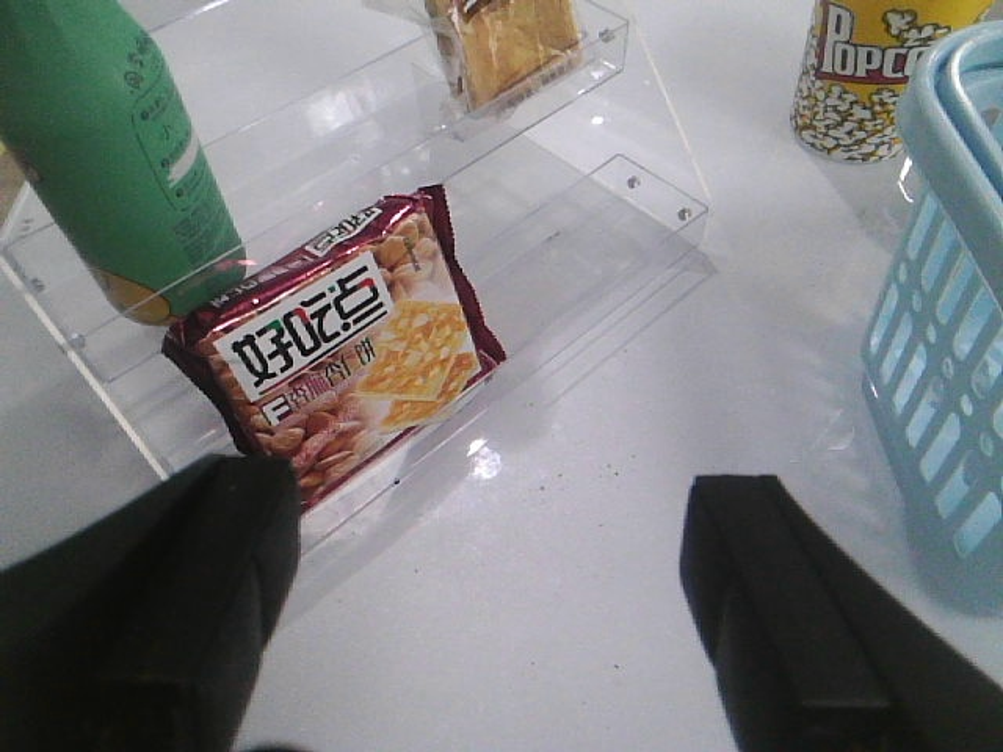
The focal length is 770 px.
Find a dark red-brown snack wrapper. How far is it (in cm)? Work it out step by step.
Position in the image: (353, 343)
Edge pixels: (228, 425), (461, 271)
Apparent span = √((461 - 228)² + (425 - 271)²) = 279 px
True span ≈ 13.5 cm
Depth = focal length × true span / apparent span = 770 × 13.5 / 279 = 37.3 cm
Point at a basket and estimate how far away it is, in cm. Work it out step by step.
Position in the image: (934, 336)
Edge pixels: (932, 49), (932, 575)
Apparent span = 575 - 49 = 526 px
True span ≈ 24.2 cm
Depth = focal length × true span / apparent span = 770 × 24.2 / 526 = 35.4 cm
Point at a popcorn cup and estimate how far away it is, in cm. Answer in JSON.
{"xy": [865, 46], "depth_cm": 48.4}
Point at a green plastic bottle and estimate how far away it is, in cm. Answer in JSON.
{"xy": [96, 126], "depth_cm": 27.6}
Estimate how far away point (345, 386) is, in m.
0.368
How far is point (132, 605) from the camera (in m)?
0.079
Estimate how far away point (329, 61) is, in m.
0.670
